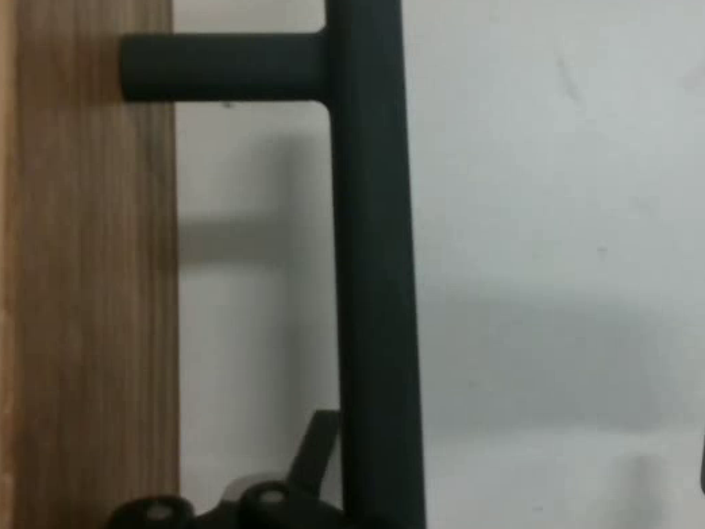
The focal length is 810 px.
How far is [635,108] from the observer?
23.9 cm

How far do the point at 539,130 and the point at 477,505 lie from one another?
0.11 m

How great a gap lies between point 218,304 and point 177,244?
20 millimetres

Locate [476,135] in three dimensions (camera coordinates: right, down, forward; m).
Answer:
(0.036, -0.038, 0.238)

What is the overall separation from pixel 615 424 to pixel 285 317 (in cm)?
9.7

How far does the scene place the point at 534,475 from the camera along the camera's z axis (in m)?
0.23

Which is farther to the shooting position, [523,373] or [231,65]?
[523,373]

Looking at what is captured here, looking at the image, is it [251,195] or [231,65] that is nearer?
[231,65]

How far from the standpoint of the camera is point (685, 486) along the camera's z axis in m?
0.22

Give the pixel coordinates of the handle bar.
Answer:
(374,258)

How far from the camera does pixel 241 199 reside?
0.773ft

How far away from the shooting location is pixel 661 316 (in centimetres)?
23.0

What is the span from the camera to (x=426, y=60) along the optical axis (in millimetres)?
241

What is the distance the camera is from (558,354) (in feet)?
0.75

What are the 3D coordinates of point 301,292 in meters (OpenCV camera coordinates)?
(-0.014, 0.008, 0.232)

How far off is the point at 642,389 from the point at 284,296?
0.342 feet

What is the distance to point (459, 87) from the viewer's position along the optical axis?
0.24m
